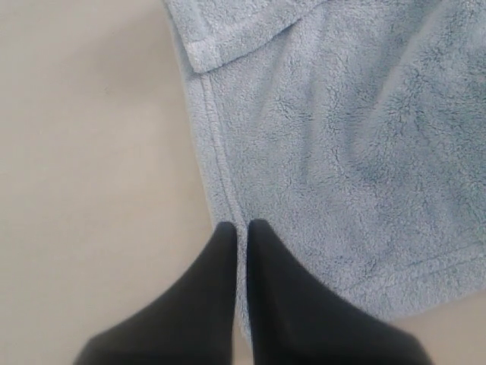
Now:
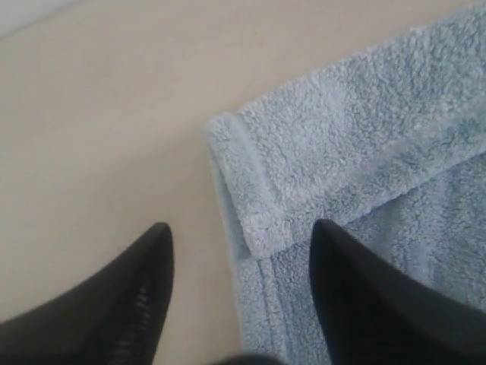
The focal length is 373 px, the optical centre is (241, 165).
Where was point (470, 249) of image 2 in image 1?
[332, 52]
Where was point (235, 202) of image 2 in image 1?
[180, 32]
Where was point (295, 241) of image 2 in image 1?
[222, 61]
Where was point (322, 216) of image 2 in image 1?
[240, 41]
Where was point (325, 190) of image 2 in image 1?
[242, 25]
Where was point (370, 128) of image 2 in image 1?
out of view
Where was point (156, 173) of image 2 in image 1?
[129, 38]
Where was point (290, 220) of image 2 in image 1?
[219, 46]
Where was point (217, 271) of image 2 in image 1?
[174, 95]
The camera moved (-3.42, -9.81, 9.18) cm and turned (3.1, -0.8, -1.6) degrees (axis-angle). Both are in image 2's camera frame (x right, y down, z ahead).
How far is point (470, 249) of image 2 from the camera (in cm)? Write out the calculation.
In image 1: (332, 52)
Lens distortion: small
With the camera's turn undone = (332, 52) rotated by (-3.1, 0.8, 1.6) degrees = (339, 76)
Shift in y = 76 − 249 = -173 px
Pixels from centre = 76 − 165 = -89 px
Depth = (focal length × move down − pixels from centre × move ahead) ÷ shift = (373 × (-9.81) − (-89) × 9.18) ÷ (-173) = (-3659.13 − (-817.02)) ÷ (-173) = -2842.11 ÷ (-173) = 16.4 cm
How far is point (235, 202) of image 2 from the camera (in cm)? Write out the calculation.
In image 1: (180, 32)
Lens distortion: small
With the camera's turn undone = (180, 32) rotated by (-3.1, 0.8, 1.6) degrees = (190, 53)
Shift in y = 53 − 202 = -149 px
Pixels from centre = 53 − 165 = -112 px
Depth = (focal length × move down − pixels from centre × move ahead) ÷ shift = (373 × (-9.81) − (-112) × 9.18) ÷ (-149) = (-3659.13 − (-1028.16)) ÷ (-149) = -2630.97 ÷ (-149) = 17.7 cm
